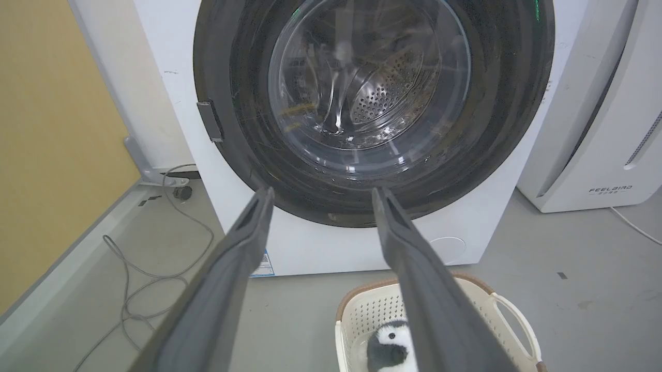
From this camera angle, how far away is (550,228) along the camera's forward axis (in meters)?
0.747

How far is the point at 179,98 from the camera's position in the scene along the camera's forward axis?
38.2 cm

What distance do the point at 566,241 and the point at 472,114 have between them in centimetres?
64.3

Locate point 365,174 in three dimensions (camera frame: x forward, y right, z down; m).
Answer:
(0.483, 0.072, -0.007)

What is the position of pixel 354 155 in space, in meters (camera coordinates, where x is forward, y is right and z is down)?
(0.487, 0.052, -0.044)

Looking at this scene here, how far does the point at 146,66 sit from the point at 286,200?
785 millimetres

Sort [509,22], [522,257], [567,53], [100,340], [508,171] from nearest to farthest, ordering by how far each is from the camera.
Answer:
[509,22]
[567,53]
[508,171]
[100,340]
[522,257]

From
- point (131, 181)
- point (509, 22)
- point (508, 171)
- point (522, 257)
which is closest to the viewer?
point (509, 22)

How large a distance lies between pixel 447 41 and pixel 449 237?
413mm

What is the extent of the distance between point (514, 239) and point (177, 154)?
4.104 ft

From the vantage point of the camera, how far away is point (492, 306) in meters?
0.438

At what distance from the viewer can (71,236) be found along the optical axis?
0.734 m

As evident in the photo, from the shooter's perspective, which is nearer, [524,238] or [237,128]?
[237,128]

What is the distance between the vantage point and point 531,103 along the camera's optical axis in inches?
13.85

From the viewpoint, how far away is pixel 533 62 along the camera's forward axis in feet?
1.055

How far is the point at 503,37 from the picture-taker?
1.031 ft

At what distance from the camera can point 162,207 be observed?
98.6cm

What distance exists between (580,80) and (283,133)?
75.5 centimetres

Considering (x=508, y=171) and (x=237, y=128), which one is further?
(x=508, y=171)

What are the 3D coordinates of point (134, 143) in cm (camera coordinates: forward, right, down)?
(95.9, -74.5, -13.4)

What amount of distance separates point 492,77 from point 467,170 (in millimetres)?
150

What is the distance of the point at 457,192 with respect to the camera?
0.444 metres

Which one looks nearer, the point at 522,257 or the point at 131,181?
the point at 522,257
